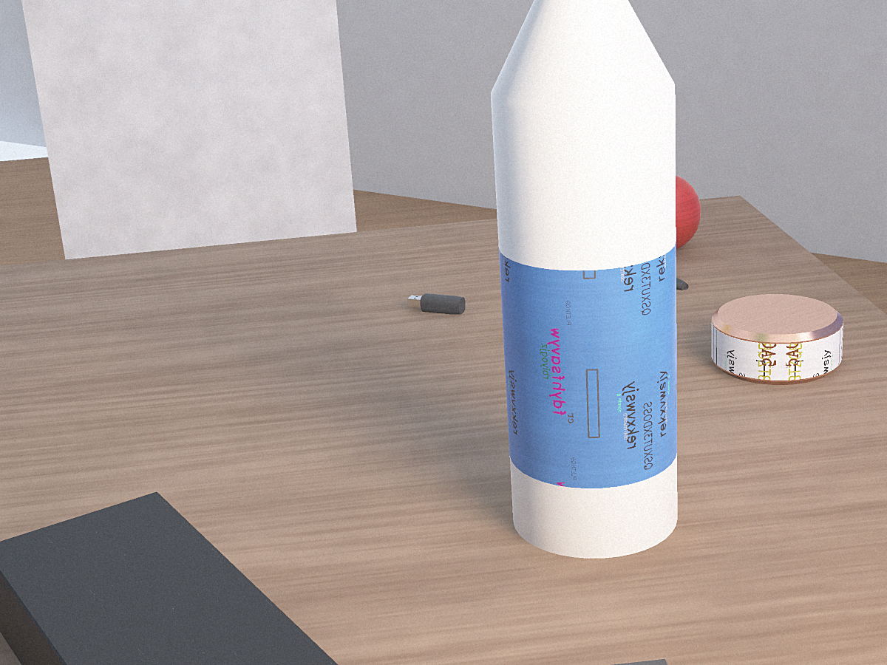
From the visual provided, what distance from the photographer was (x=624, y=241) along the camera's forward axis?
653mm

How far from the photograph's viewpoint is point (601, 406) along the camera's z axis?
2.232ft

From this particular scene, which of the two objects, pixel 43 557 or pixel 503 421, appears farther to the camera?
pixel 503 421

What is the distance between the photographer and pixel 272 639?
0.575 metres

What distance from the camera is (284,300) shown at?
44.07 inches

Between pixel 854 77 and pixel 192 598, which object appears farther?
pixel 854 77

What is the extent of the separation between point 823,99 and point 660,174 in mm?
3062

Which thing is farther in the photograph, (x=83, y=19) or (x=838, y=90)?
(x=838, y=90)

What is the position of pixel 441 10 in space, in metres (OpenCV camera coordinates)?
(-0.006, -0.964, 4.172)

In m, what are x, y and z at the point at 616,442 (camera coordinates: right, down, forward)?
(0.086, 0.054, 0.688)

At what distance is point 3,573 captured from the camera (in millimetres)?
641

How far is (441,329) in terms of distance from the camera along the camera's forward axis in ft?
3.391

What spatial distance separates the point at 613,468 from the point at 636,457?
0.013 metres

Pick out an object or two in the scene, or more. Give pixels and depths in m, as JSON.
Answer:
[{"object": "can", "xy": [777, 339], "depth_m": 0.886}]

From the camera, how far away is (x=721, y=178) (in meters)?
3.791

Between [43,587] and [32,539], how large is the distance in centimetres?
5.0

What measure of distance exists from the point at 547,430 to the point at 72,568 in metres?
0.237

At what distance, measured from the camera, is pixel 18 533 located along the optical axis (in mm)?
777
